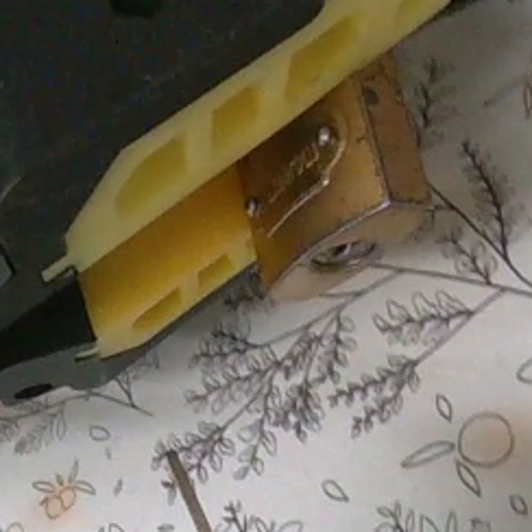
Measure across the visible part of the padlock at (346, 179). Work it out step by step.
Physical size: about 2.6 cm
Endpoints: (253, 245), (414, 132)
Size in the image = sqrt((414 - 253)^2 + (245 - 132)^2) = 197 px
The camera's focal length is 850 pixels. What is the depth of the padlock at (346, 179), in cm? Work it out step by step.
Distance = focal length * physical size / size in the image = 850 * 2.6 / 197 = 11.2 cm
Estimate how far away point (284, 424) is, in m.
0.16
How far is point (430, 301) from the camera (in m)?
0.15
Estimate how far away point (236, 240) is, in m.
0.12
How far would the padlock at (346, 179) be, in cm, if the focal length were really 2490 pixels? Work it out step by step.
Distance = focal length * physical size / size in the image = 2490 * 2.6 / 197 = 32.9 cm
